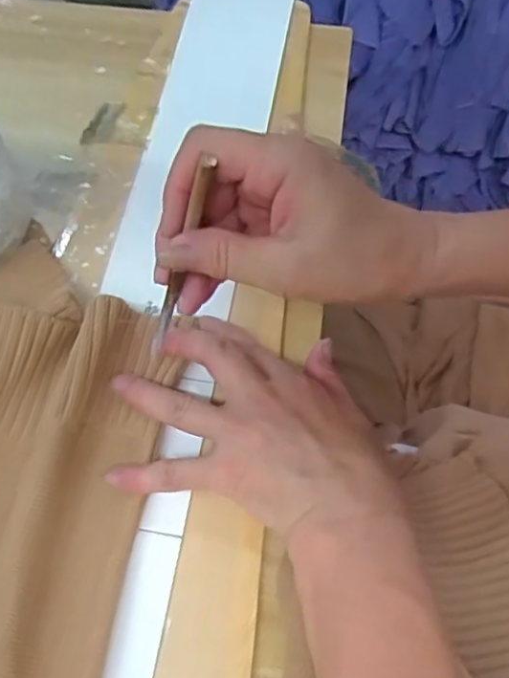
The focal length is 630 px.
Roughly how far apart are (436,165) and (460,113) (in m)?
0.11

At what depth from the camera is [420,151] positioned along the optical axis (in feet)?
3.73

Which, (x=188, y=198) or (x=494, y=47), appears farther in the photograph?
(x=494, y=47)

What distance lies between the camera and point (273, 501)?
0.29 m

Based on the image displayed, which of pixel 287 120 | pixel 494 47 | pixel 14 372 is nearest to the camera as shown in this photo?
pixel 14 372

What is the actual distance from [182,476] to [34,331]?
0.11m

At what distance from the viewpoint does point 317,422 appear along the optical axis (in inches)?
11.76

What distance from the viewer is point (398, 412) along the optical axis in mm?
981

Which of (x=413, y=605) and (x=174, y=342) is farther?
(x=174, y=342)

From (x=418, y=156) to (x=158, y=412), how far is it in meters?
0.96

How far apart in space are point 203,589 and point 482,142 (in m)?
1.00

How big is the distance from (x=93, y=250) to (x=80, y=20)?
0.713ft

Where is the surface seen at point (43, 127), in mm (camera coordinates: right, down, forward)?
(-147, -146, 448)

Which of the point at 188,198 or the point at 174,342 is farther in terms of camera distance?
the point at 174,342

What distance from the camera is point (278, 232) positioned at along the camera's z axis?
0.27 m

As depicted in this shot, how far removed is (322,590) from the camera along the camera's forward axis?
24.5 centimetres

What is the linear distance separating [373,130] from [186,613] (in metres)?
0.94

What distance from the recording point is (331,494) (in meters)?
0.28

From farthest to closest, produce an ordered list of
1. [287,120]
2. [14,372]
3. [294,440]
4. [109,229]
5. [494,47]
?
[494,47] > [287,120] > [109,229] > [14,372] > [294,440]

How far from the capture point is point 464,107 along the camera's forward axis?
1.05 metres

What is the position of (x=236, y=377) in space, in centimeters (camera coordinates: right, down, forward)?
(-0.9, 2.0, 31.6)

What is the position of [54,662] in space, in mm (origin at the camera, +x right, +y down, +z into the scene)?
(-90, 146, 268)

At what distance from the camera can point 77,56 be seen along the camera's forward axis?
48.1cm
